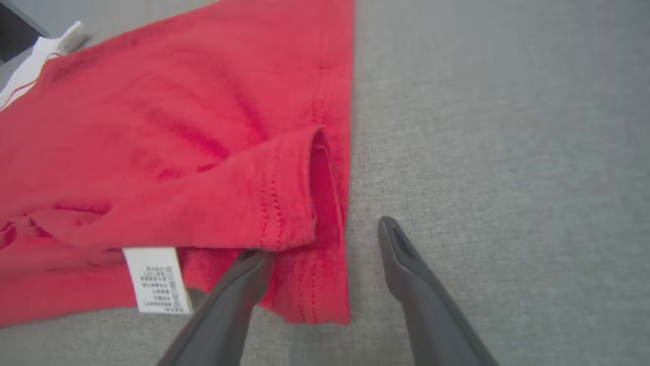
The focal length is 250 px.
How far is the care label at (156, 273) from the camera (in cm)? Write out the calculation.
Physical size ~ 2.7 cm
Edge pixels: (149, 247), (167, 314)
Size in pixels = sqrt((167 - 149)**2 + (314 - 247)**2) = 69 px
Distance = focal length * physical size / size in pixels = 250 * 2.7 / 69 = 9.8 cm
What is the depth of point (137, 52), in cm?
18.6
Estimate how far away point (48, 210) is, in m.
0.137
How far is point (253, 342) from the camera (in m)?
0.108
